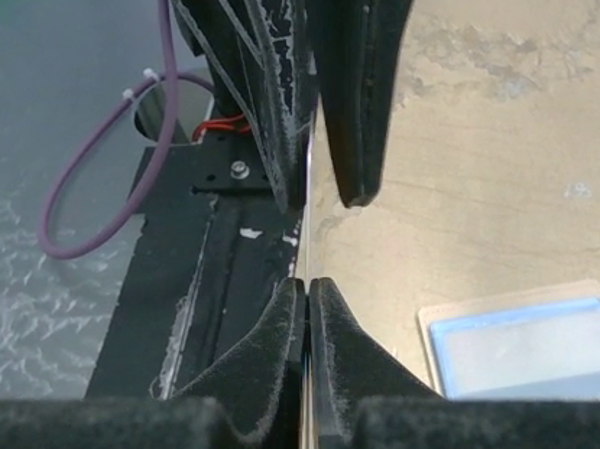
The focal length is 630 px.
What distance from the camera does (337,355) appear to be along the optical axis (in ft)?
0.308

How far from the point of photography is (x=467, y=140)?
1.459ft

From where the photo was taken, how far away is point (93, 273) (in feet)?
1.361

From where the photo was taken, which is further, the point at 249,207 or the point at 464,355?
the point at 249,207

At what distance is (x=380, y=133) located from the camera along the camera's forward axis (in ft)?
0.484

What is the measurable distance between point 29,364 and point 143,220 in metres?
0.117

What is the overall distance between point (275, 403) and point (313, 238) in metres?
0.337

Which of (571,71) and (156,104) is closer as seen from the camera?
(571,71)

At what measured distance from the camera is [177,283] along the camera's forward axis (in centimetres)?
39.7

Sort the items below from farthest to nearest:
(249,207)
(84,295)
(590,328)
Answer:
(249,207) > (84,295) > (590,328)

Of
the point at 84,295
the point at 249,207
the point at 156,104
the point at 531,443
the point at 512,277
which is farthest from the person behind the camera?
the point at 156,104

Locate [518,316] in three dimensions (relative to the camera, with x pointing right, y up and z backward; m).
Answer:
(0.123, -0.052, -0.350)

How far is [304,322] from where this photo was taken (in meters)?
0.111

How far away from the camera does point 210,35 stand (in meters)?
0.166

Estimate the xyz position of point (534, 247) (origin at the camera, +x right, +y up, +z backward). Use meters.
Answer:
(0.143, -0.014, -0.379)

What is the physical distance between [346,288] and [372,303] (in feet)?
0.064

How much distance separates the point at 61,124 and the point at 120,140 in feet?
0.211

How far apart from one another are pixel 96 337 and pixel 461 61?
343 millimetres

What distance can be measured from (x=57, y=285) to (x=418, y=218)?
240 mm

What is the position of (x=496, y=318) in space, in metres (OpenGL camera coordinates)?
(0.112, -0.053, -0.353)

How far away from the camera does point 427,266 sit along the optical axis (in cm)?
38.4

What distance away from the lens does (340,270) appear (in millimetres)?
392

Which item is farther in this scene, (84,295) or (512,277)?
(84,295)
